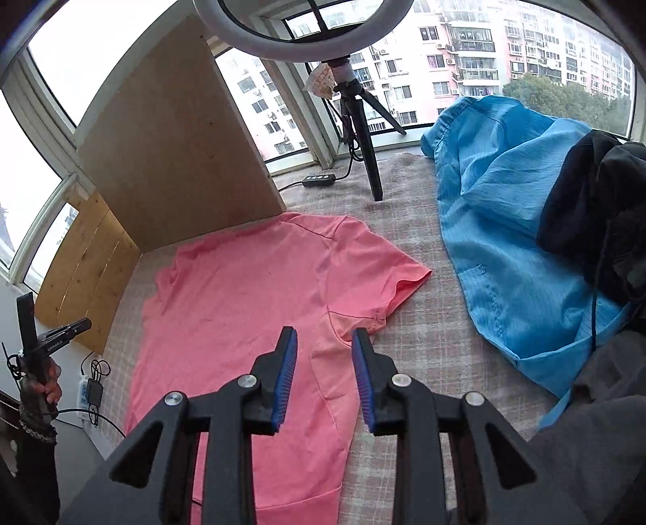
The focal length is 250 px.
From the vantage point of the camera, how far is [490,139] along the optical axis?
0.290 meters

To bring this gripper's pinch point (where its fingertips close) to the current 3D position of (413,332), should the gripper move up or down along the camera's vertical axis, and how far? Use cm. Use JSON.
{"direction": "down", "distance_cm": 3.0}

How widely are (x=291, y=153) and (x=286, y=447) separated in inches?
21.21

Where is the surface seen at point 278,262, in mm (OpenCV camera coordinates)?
(-69, -10, 369)

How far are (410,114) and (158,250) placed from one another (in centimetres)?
70.3

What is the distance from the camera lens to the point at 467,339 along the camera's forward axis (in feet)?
0.726

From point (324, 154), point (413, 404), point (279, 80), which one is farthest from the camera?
point (324, 154)

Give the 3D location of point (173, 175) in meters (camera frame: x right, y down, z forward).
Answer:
(-0.305, -0.189, 0.408)

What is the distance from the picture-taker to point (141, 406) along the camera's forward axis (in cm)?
31.0

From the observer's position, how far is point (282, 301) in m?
0.331

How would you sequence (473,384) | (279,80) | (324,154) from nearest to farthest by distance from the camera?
(473,384) < (279,80) < (324,154)

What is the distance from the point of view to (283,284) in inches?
13.56

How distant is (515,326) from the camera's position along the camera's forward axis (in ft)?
0.621

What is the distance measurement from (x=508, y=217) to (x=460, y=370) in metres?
0.180

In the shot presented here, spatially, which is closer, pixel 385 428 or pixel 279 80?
pixel 385 428

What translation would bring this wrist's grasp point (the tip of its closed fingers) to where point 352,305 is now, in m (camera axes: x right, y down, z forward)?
(0.032, 0.006, 0.162)

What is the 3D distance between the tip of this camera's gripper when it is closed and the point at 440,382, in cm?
15.9

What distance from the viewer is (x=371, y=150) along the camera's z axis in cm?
32.7

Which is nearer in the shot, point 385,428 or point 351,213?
point 385,428

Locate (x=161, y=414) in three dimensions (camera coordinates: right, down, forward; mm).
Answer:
(-50, 45, 55)

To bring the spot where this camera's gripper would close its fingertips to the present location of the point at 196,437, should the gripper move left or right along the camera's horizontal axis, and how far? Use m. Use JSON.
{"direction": "left", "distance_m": 0.045}

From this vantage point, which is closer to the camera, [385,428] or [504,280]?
[385,428]

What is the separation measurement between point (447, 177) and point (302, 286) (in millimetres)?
264

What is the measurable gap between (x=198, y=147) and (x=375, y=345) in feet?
1.369

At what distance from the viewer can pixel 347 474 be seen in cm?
18.8

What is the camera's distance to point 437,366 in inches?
8.68

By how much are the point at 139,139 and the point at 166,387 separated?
18.64 inches
